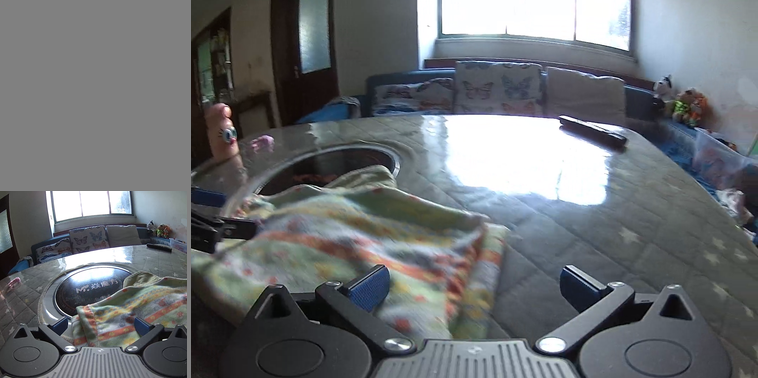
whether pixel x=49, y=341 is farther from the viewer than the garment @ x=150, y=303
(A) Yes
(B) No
(B) No
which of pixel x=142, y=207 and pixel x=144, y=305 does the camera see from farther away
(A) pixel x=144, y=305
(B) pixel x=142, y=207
(B) pixel x=142, y=207
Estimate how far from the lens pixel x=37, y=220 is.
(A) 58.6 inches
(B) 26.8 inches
(A) 58.6 inches
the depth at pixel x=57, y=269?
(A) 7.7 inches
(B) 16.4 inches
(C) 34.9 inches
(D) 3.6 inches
(B) 16.4 inches
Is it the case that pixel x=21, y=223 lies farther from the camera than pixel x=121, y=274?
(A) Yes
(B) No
(A) Yes
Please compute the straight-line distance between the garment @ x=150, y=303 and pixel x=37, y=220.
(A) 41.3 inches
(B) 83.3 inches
(B) 83.3 inches
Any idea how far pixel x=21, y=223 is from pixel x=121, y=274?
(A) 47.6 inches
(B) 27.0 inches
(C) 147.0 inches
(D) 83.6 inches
(D) 83.6 inches
